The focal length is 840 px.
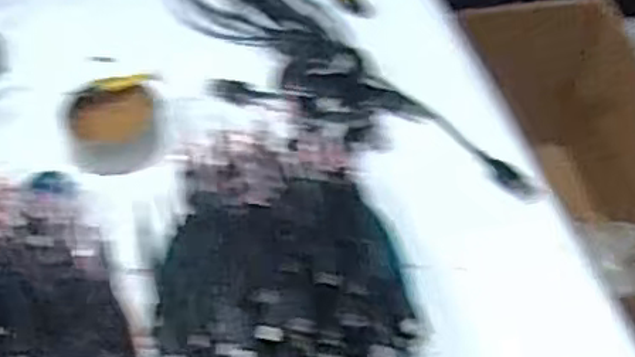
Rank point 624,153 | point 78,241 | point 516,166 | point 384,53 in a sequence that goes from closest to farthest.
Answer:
point 78,241
point 516,166
point 384,53
point 624,153

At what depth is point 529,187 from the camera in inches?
21.12

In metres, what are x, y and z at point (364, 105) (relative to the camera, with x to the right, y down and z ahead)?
(0.033, -0.050, 0.580)

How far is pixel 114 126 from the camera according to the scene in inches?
21.74

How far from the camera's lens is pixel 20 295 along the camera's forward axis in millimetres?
414

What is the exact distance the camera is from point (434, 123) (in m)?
0.568

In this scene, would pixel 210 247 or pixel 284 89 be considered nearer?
pixel 210 247

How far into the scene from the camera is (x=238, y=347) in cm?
40.7

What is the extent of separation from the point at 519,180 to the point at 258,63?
0.675 ft

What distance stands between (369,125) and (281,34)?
11.6cm

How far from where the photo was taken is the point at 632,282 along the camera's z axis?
889 millimetres

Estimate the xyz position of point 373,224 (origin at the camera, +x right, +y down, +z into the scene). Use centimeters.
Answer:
(3.1, 2.6, 46.8)

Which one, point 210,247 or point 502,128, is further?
point 502,128

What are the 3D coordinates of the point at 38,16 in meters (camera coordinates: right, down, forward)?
(-0.217, -0.126, 0.651)

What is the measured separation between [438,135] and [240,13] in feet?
0.640

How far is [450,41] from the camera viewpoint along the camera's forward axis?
0.624m

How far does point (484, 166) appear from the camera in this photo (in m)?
0.547

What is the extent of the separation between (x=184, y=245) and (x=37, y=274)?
7.8 cm

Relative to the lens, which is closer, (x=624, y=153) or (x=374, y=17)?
(x=374, y=17)

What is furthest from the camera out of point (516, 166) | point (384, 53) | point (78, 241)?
point (384, 53)

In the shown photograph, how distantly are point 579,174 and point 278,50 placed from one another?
0.540 meters

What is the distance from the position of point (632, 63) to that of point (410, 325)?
0.524 metres

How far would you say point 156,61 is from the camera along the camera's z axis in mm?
625
